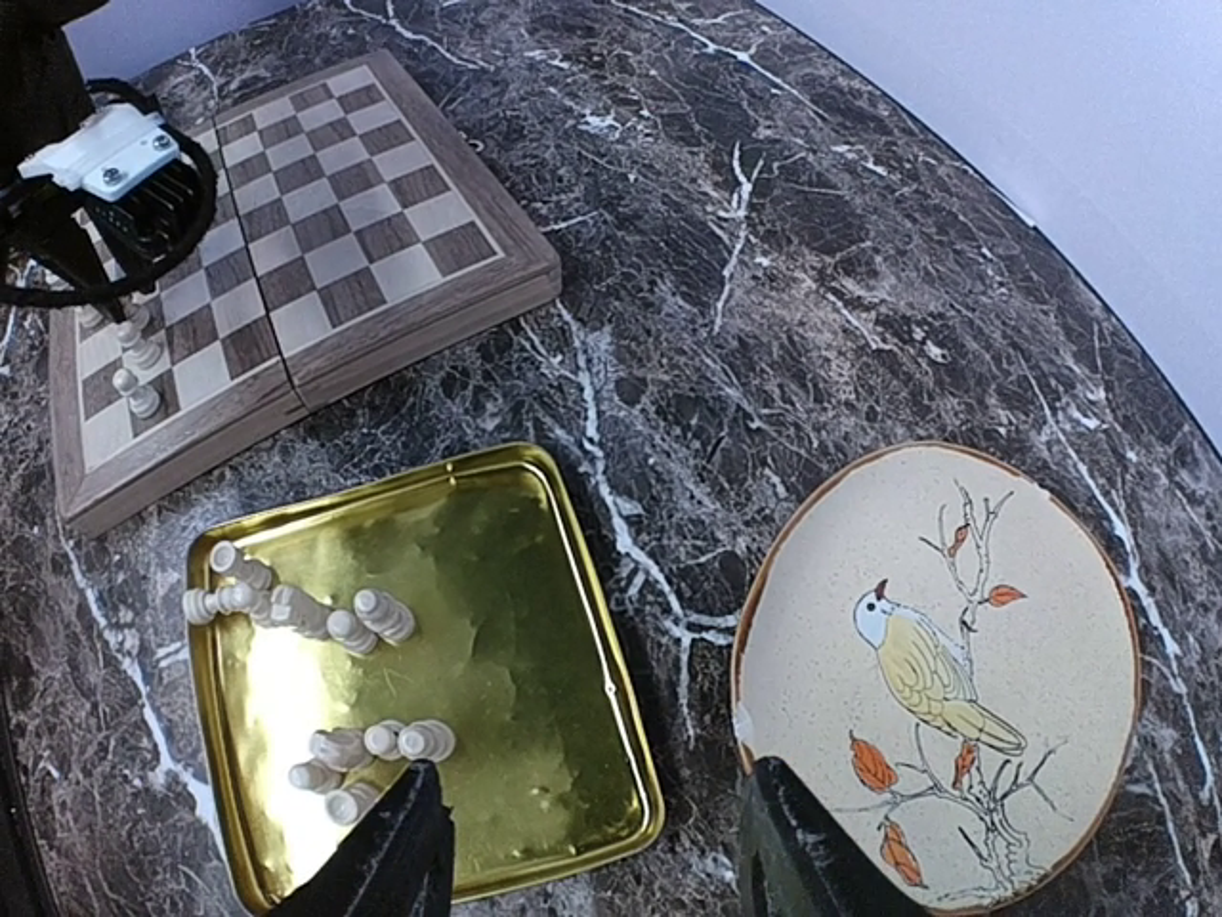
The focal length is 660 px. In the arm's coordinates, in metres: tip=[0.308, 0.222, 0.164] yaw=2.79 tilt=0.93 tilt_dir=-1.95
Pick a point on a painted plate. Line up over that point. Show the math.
Painted plate: pixel (936, 650)
Where the gripper would land: (584, 782)
Gap right in the picture ≈ 0.147 m
Gap up in the picture ≈ 0.043 m
Picture right, in the arm's axes = (cos(yaw), sin(yaw)) = (cos(2.79), sin(2.79)) = (-0.939, 0.344)
Picture up, in the arm's axes = (-sin(yaw), cos(yaw)) = (-0.344, -0.939)
Move = gap right · picture right + gap up · picture up = 0.147 · (-0.939, 0.344) + 0.043 · (-0.344, -0.939) = (-0.153, 0.010) m
New position = tip + move = (0.308, 0.222) + (-0.153, 0.010) = (0.155, 0.232) m
Distance to move = √((-0.153)² + 0.010²) = 0.153 m
Lined up before moving (within 0.02 m)? 0.153 ≥ 0.02, so no
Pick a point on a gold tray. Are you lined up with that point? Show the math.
Gold tray: pixel (472, 535)
Where the gripper would land: (584, 782)
Gap right in the picture ≈ -0.048 m
Gap up in the picture ≈ 0.101 m
Picture right, in the arm's axes = (cos(yaw), sin(yaw)) = (cos(2.79), sin(2.79)) = (-0.939, 0.344)
Picture up, in the arm's axes = (-sin(yaw), cos(yaw)) = (-0.344, -0.939)
Move = gap right · picture right + gap up · picture up = -0.048 · (-0.939, 0.344) + 0.101 · (-0.344, -0.939) = (0.010, -0.111) m
New position = tip + move = (0.308, 0.222) + (0.010, -0.111) = (0.318, 0.111) m
Distance to move = √(0.010² + (-0.111)²) = 0.111 m
Lined up (within 0.02 m)? 0.111 ≥ 0.02, so no
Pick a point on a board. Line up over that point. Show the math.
Board: pixel (367, 247)
Where the gripper would land: (584, 782)
Gap right in the picture ≈ -0.115 m
Gap up in the picture ≈ 0.250 m
Picture right, in the arm's axes = (cos(yaw), sin(yaw)) = (cos(2.79), sin(2.79)) = (-0.939, 0.344)
Picture up, in the arm's axes = (-sin(yaw), cos(yaw)) = (-0.344, -0.939)
Move = gap right · picture right + gap up · picture up = -0.115 · (-0.939, 0.344) + 0.250 · (-0.344, -0.939) = (0.022, -0.274) m
New position = tip + move = (0.308, 0.222) + (0.022, -0.274) = (0.330, -0.052) m
Distance to move = √(0.022² + (-0.274)²) = 0.275 m
Lined up before moving (within 0.02 m)? 0.275 ≥ 0.02, so no
